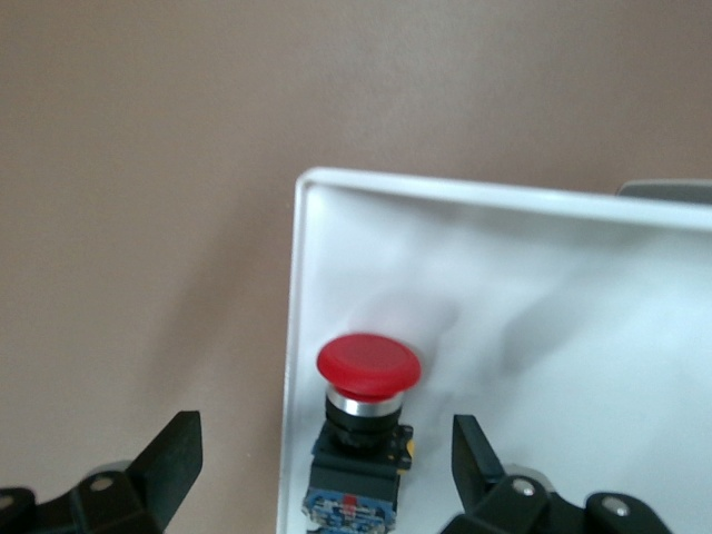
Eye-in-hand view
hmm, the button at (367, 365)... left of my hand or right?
Right
